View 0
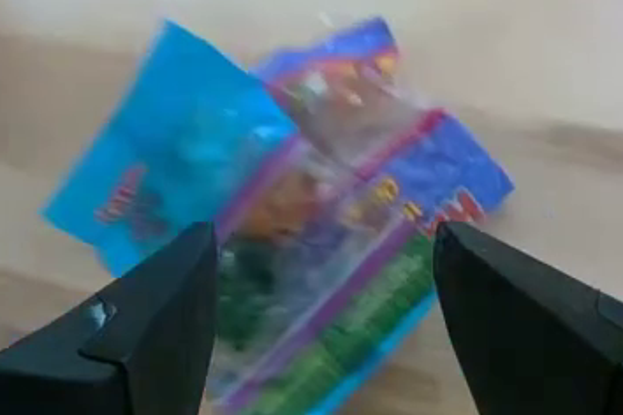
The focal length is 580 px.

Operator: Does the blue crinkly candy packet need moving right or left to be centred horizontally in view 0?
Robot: right
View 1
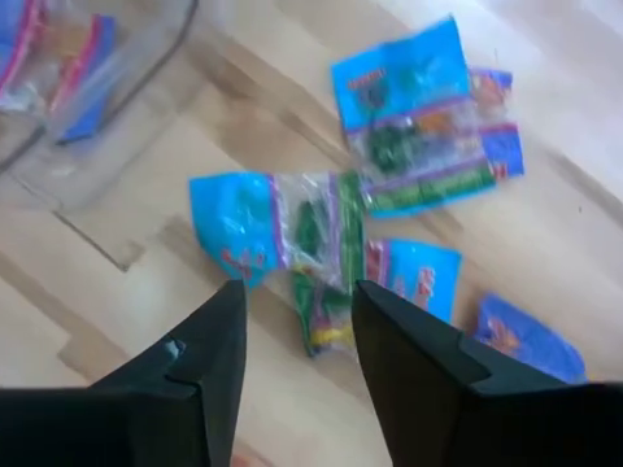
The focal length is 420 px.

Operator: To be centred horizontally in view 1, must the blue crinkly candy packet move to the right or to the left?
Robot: left
